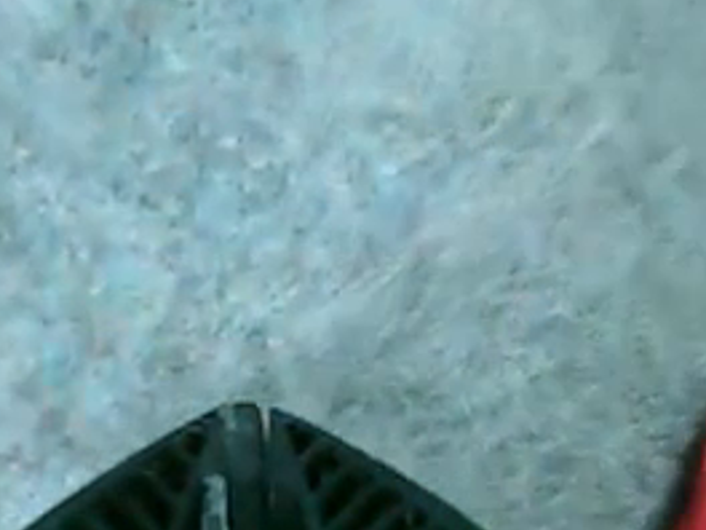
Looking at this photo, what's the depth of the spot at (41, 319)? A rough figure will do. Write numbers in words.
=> twelve centimetres
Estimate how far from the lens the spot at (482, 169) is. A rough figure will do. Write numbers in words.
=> thirteen centimetres
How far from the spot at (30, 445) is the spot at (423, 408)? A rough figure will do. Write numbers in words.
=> four centimetres
